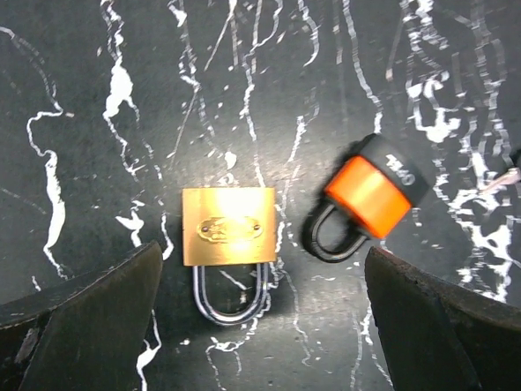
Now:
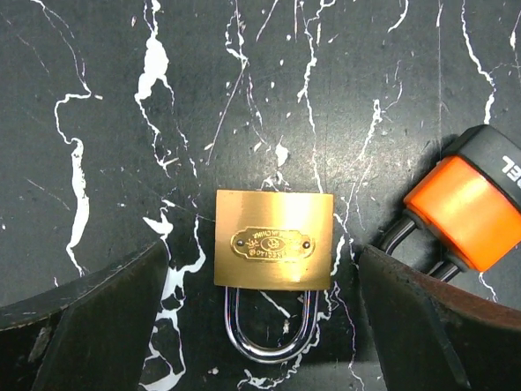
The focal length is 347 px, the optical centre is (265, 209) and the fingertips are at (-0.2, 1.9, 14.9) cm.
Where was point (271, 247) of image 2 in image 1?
[229, 231]
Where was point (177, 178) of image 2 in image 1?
[145, 182]
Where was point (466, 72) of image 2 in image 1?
[362, 96]
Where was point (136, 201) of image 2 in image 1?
[109, 203]
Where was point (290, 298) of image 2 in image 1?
[244, 274]
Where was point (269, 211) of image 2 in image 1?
[225, 203]
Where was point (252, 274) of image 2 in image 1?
[216, 253]
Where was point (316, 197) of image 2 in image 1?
[262, 190]
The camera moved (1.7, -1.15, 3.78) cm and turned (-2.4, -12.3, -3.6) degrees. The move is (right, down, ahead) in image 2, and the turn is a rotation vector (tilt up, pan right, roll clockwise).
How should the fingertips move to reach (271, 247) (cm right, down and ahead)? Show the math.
In image 1: (229, 231)
Lens distortion: small
With the camera's turn undone = (229, 231) rotated by (2.4, 12.3, 3.6) degrees = (303, 216)
Disparity in x = 303 - 271 = 32 px
Pixels from centre = 303 - 265 = 38 px
Depth = (focal length * move right - pixels from centre * move ahead) / disparity = (347 * 1.7 - 38 * 3.78) / 32 = (589.9 - 143.64) / 32 = 446.26 / 32 = 13.9 cm
Right of the camera = (x - centre x) * depth / focal length = (271 - 265) * 13.9 / 347 = 0.2 cm
Down from the camera = (y - centre y) * depth / focal length = (247 - 209) * 13.9 / 347 = 1.5 cm
Offset = (right, down, depth) - fingertips = (0.2, 1.5, 13.9) - (-0.2, 1.9, 14.9) = (0.4, -0.4, -1.0) cm
Would closing now pinch that exact spot? maybe
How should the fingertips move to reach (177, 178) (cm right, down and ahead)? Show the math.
In image 1: (145, 182)
Lens distortion: small
With the camera's turn undone = (145, 182) rotated by (2.4, 12.3, 3.6) degrees = (226, 164)
Disparity in x = 226 - 177 = 49 px
Pixels from centre = 226 - 265 = -39 px
Depth = (focal length * move right - pixels from centre * move ahead) / disparity = (347 * 1.7 - (-39) * 3.78) / 49 = (589.9 - (-147.42)) / 49 = 737.32 / 49 = 15.0 cm
Right of the camera = (x - centre x) * depth / focal length = (177 - 265) * 15.0 / 347 = -3.8 cm
Down from the camera = (y - centre y) * depth / focal length = (178 - 209) * 15.0 / 347 = -1.3 cm
Offset = (right, down, depth) - fingertips = (-3.8, -1.3, 15.0) - (-0.2, 1.9, 14.9) = (-3.6, -3.2, 0.1) cm
Would closing now pinch that exact spot? no
